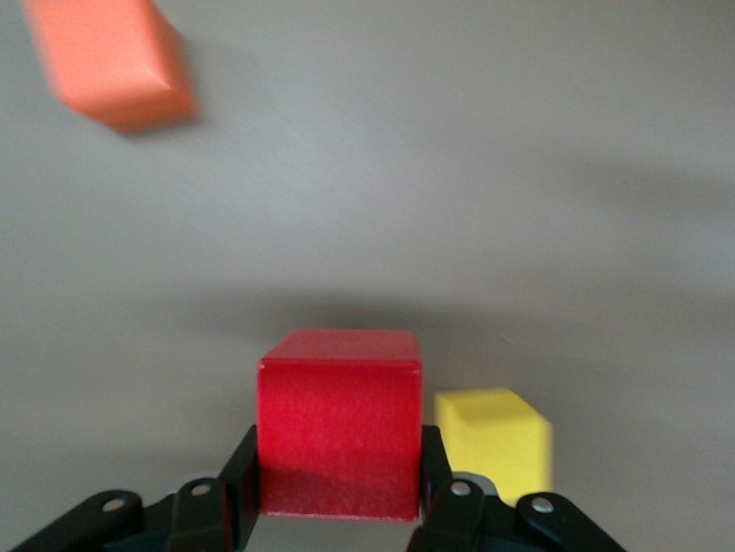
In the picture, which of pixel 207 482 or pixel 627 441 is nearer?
pixel 207 482

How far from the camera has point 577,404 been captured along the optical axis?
302 millimetres

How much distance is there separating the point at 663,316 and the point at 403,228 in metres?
0.19

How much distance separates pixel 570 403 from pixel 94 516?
0.929 feet

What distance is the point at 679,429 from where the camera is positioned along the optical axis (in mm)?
312

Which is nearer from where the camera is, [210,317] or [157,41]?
[157,41]

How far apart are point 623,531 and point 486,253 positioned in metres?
0.23

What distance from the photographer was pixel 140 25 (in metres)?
0.20

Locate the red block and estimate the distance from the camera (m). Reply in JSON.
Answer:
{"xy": [339, 419], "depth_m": 0.131}

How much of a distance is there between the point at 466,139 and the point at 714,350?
0.23 metres

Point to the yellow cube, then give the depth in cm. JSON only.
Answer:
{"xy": [494, 438], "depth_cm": 24.1}

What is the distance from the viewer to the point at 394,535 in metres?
0.30

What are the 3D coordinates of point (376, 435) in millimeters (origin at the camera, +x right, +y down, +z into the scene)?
(1, 45, 131)

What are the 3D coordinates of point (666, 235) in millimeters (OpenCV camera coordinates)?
(195, -30, 291)

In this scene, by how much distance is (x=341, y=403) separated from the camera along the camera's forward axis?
130mm

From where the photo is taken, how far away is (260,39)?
9.84 inches

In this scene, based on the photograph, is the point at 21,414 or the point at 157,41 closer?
the point at 157,41

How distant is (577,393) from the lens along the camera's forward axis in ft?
0.99

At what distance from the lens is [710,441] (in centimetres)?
31.6
